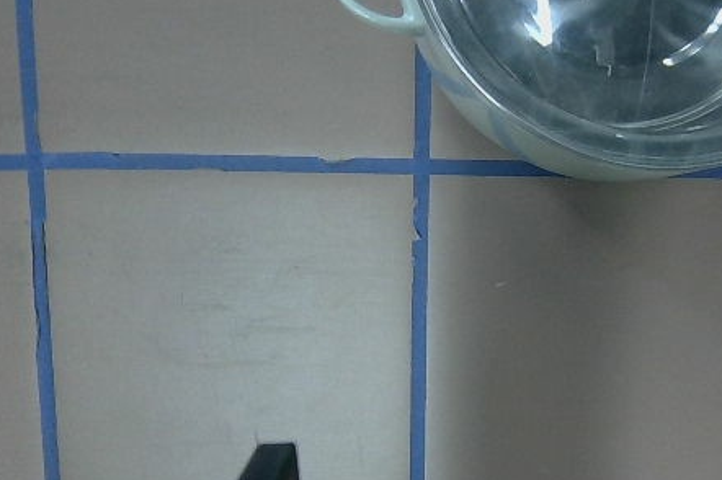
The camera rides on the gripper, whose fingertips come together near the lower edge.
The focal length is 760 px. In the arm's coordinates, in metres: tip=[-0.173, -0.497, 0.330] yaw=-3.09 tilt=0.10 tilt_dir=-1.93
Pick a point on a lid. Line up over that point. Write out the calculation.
Lid: pixel (646, 54)
Going straight down, the gripper lands at: (482, 278)
Offset right in the picture: about 0.093 m
Offset up in the picture: about 0.129 m
Picture right, in the arm's axes = (cos(yaw), sin(yaw)) = (cos(-3.09), sin(-3.09)) = (-0.999, -0.052)
Picture up, in the arm's axes = (-sin(yaw), cos(yaw)) = (0.052, -0.999)
Move = offset right * picture right + offset up * picture up = 0.093 * (-0.999, -0.052) + 0.129 * (0.052, -0.999) = (-0.086, -0.134) m
Goal = tip + move = (-0.173, -0.497) + (-0.086, -0.134) = (-0.259, -0.631) m
Length of the move = sqrt((-0.086)^2 + (-0.134)^2) = 0.159 m
Lined up already (within 0.02 m)? 0.159 >= 0.02, so no
